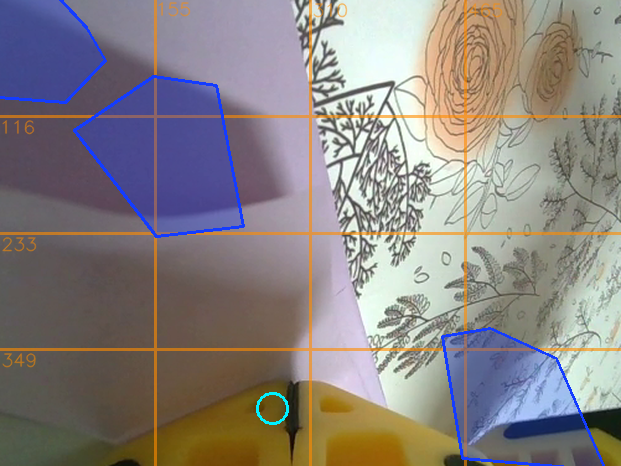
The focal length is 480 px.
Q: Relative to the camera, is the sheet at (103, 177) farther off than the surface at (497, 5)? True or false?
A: False.
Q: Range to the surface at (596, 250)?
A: It's 22.3 cm away.
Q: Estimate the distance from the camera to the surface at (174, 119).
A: Depth: 6.3 cm.
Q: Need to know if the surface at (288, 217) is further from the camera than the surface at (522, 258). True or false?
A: False.
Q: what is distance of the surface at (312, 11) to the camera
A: Approximately 7.2 cm.
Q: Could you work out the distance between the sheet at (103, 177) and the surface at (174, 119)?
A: It comes to 1.2 cm.
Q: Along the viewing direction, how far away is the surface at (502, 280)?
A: Somewhere near 15.6 cm.
